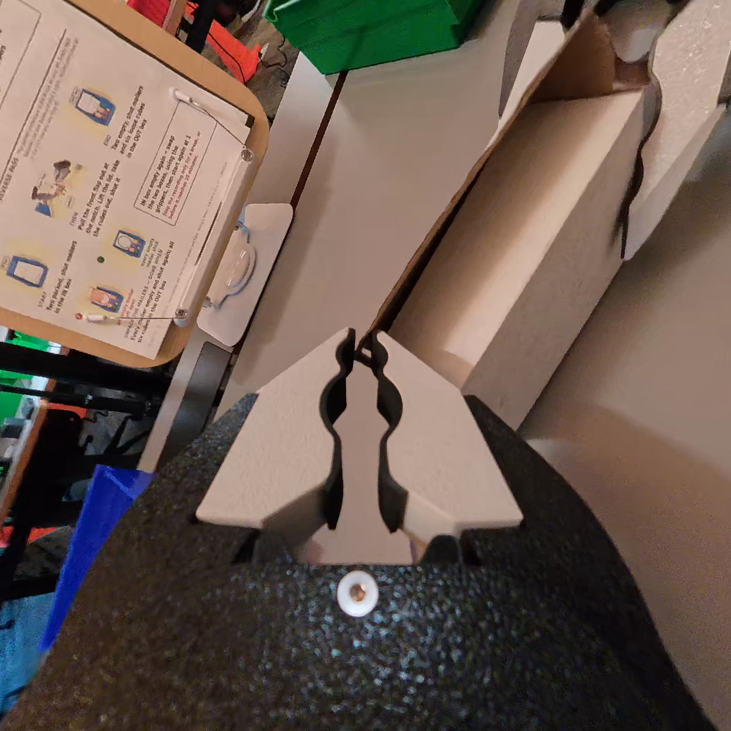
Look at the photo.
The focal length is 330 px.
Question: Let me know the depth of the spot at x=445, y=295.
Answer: 15.5 cm.

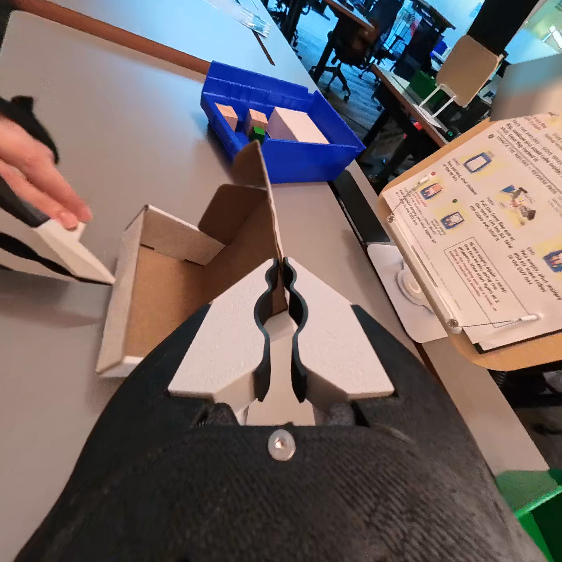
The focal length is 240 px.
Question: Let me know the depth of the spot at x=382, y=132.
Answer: 236.1 cm.

